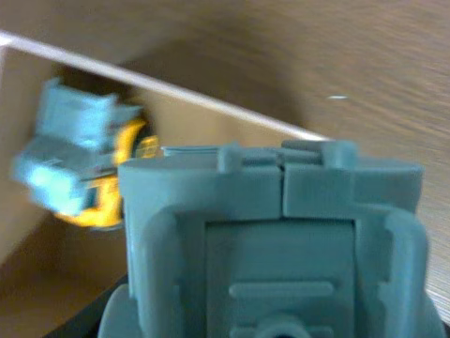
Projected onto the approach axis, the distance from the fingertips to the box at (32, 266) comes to 120 millimetres.
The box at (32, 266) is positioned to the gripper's left.
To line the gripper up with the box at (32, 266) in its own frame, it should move 175 millimetres to the left and 106 millimetres down.
